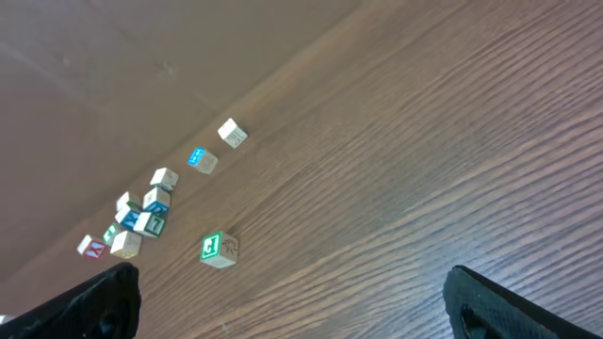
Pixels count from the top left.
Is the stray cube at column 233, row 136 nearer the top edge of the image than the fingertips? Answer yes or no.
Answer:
Yes.
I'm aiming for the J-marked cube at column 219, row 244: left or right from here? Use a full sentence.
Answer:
Relative to the gripper, the J-marked cube at column 219, row 244 is on the left.
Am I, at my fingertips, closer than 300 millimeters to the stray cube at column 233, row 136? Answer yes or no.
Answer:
No.
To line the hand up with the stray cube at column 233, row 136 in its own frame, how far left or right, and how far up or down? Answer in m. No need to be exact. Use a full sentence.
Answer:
To center the stray cube at column 233, row 136 on the tool axis, the gripper moves 0.10 meters left and 0.08 meters down.
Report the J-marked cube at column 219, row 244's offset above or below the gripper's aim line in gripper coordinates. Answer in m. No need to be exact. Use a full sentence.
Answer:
In gripper coordinates, the vertical correction needed to align with the J-marked cube at column 219, row 244 is 0.15 meters down.
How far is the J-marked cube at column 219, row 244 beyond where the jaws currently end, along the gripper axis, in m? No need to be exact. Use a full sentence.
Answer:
Projected onto the approach axis, the distance from the fingertips to the J-marked cube at column 219, row 244 comes to 0.21 meters.
